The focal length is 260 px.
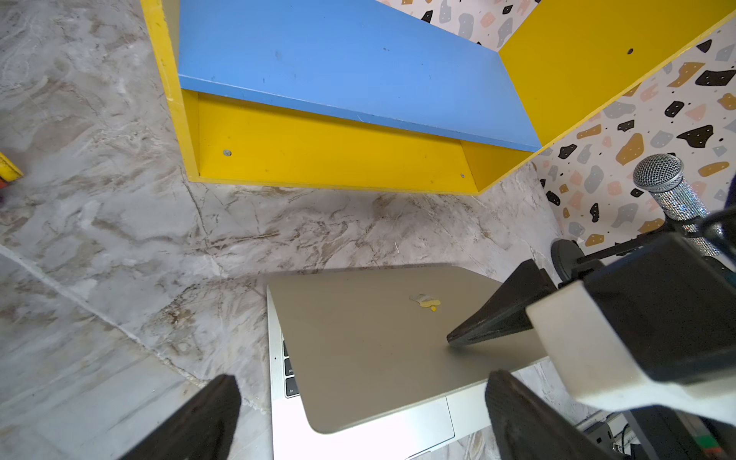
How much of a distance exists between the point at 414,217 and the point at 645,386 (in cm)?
38.4

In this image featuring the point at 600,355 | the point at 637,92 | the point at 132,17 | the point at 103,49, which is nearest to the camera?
the point at 600,355

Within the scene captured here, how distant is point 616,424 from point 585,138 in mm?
584

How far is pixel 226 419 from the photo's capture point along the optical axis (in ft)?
0.284

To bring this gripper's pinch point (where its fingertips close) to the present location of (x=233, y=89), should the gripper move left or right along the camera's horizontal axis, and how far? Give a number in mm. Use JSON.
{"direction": "left", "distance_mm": 109}

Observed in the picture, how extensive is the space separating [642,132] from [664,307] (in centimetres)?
75.3

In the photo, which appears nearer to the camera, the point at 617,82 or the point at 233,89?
the point at 233,89

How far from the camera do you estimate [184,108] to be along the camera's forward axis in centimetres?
22.4

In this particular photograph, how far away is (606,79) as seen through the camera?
0.344 meters

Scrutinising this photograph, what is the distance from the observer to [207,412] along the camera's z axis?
3.03 inches

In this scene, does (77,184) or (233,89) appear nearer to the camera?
(233,89)

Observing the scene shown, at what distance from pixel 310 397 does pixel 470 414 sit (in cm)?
30.2

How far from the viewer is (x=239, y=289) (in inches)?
11.58

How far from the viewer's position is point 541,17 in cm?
40.4

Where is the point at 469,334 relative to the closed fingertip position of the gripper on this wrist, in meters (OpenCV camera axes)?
(0.074, 0.013, 0.086)

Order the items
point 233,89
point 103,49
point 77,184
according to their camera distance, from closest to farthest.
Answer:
point 233,89
point 77,184
point 103,49

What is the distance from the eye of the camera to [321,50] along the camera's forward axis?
0.273 m

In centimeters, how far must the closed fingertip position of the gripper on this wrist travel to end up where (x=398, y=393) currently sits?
7.1

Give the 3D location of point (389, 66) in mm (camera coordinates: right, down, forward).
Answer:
(31, -197, 316)

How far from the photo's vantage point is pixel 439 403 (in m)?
0.338

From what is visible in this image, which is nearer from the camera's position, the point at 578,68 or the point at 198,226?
the point at 198,226

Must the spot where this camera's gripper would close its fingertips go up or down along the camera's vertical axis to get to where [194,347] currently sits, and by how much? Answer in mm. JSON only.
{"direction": "down", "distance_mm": 53}

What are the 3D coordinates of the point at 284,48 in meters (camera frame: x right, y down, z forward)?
(-0.077, -0.173, 0.252)

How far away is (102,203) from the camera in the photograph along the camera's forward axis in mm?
270

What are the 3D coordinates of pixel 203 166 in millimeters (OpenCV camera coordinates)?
(-195, -81, 315)

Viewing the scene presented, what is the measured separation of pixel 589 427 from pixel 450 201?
16.88 inches

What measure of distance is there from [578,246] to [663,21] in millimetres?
435
